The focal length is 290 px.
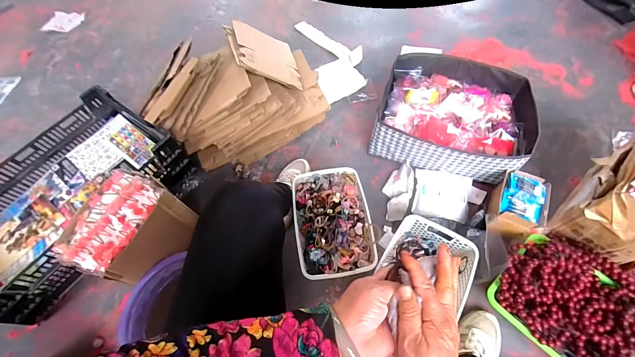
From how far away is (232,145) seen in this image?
0.926 metres

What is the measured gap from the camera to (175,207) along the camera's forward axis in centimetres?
74.5

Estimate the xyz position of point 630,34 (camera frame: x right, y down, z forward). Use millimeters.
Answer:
(1376, -635, 1263)

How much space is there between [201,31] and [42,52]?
720mm

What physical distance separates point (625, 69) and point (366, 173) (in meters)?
1.128

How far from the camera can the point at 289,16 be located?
4.624ft

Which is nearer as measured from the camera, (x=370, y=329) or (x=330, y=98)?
(x=370, y=329)

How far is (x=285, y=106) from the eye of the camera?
0.958 m

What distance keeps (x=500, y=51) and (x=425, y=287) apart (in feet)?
4.233

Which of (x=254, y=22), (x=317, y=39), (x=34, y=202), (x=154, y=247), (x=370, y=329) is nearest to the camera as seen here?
(x=370, y=329)

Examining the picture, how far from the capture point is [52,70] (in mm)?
1268

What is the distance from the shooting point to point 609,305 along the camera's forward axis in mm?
616

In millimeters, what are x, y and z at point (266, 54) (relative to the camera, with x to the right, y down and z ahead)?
(-177, -430, 999)

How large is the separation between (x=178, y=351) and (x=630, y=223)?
33.83 inches

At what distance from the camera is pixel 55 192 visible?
90.2cm

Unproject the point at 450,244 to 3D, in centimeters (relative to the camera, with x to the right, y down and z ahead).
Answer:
(34.5, 17.2, 74.4)

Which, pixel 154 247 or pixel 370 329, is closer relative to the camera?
pixel 370 329

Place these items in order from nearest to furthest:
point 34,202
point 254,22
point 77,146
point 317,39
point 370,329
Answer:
point 370,329
point 34,202
point 77,146
point 317,39
point 254,22

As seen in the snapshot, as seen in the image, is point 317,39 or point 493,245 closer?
point 493,245

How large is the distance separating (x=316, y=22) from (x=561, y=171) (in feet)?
3.751

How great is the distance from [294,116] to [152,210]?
525 mm

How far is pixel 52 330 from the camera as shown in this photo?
0.816 metres

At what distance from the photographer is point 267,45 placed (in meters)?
1.044
